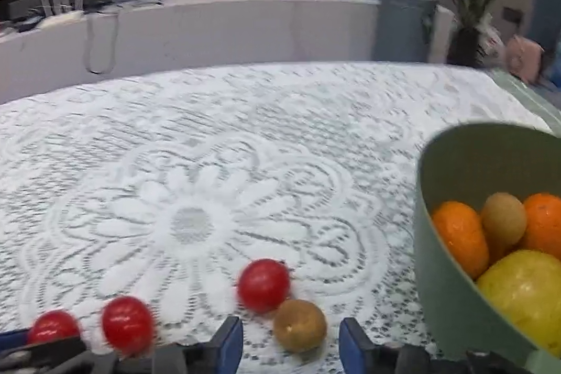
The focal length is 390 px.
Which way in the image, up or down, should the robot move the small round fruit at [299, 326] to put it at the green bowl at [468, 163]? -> up
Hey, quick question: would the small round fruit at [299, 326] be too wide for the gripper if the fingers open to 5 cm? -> no
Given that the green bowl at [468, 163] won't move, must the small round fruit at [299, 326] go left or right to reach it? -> right
